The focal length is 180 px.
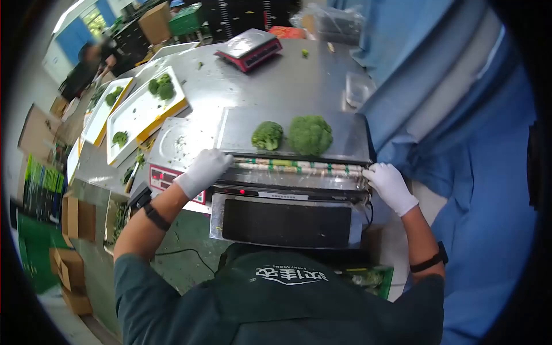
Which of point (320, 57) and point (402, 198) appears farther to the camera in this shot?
point (320, 57)

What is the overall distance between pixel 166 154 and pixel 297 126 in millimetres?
506

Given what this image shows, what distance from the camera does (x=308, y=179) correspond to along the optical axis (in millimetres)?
476

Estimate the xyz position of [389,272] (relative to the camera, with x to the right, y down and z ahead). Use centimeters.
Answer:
(57.4, 52.2, 61.1)

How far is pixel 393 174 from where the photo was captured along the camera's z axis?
37.2 cm

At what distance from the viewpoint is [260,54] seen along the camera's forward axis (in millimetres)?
816

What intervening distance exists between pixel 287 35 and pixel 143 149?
136.0 centimetres

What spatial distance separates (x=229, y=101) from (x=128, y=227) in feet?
2.329

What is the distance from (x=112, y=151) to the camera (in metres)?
0.697

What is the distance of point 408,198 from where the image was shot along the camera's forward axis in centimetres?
33.9

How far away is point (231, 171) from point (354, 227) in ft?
1.374

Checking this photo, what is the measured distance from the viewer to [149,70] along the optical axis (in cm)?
103.4

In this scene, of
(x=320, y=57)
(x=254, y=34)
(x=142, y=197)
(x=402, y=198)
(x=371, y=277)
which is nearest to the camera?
(x=142, y=197)

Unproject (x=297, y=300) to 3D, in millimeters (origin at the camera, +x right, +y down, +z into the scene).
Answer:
(36, 196, 202)

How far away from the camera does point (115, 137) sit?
26.78 inches

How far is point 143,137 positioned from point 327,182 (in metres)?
0.893

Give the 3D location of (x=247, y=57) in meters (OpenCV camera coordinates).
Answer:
(-0.130, -0.567, 0.793)

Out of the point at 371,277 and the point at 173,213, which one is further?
the point at 371,277

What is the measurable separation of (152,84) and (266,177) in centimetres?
93.3

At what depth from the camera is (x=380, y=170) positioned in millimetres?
394

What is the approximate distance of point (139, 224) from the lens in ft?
0.838

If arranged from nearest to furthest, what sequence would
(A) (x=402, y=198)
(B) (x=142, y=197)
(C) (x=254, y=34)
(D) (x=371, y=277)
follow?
(B) (x=142, y=197), (A) (x=402, y=198), (D) (x=371, y=277), (C) (x=254, y=34)
